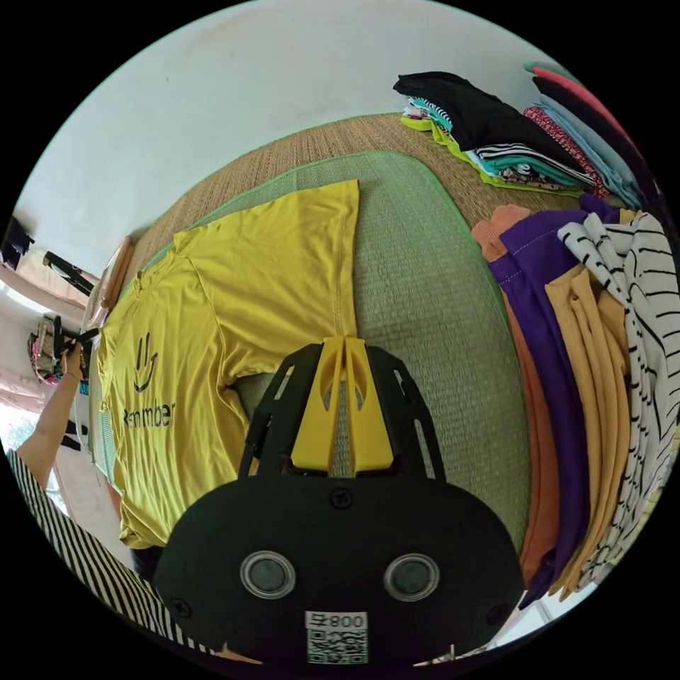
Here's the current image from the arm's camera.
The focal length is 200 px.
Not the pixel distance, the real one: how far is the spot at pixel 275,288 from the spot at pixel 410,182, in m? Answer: 0.251 metres
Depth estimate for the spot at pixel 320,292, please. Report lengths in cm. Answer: 21.5 centimetres
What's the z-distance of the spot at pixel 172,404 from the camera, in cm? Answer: 23.7 centimetres
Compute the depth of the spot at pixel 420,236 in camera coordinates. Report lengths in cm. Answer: 20.3 centimetres
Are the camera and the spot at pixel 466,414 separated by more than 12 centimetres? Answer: Yes
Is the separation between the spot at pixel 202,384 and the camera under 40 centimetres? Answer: Yes
